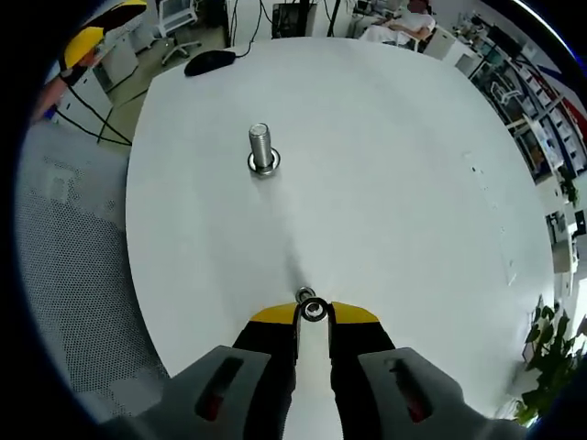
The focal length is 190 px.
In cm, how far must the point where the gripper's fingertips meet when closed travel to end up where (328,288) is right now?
6.6

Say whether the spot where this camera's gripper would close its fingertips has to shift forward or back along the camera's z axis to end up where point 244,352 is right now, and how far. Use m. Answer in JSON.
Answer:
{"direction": "back", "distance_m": 0.070}

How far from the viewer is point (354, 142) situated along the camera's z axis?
0.246 meters

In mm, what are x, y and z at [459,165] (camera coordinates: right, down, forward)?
(284, -100, 273)

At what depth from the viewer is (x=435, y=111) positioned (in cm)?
31.2

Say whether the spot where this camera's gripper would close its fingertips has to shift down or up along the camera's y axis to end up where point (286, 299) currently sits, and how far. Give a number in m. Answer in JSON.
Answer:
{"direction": "down", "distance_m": 0.026}

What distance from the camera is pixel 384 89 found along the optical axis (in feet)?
0.990

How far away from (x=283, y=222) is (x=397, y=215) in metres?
0.138

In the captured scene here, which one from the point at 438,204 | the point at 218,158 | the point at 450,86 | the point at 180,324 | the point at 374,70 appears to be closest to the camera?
the point at 180,324

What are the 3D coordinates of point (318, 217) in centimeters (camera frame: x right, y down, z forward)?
(1.1, -0.1, 21.1)

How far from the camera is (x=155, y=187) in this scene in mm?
196

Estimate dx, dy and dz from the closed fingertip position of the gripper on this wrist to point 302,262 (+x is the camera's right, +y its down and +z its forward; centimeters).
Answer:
(-1.8, -1.0, 6.7)

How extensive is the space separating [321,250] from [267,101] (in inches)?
9.15

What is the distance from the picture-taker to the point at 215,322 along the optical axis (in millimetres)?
166

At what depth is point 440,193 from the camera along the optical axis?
0.244m

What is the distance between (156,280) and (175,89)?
353 mm

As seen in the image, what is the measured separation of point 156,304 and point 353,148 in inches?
12.65

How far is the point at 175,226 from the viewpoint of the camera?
0.615 feet

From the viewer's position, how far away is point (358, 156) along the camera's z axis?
24.0 centimetres

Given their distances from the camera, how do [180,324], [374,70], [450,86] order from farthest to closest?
[450,86] > [374,70] > [180,324]

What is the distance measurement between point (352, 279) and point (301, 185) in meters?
0.118

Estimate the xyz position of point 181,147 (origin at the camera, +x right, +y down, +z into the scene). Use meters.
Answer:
(-0.180, -0.101, 0.216)

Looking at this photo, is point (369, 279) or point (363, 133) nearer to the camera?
point (369, 279)

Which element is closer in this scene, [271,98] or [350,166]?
[350,166]

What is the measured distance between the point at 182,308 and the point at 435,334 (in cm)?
31.7

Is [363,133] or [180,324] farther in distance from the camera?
[363,133]

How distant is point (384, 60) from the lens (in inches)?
14.01
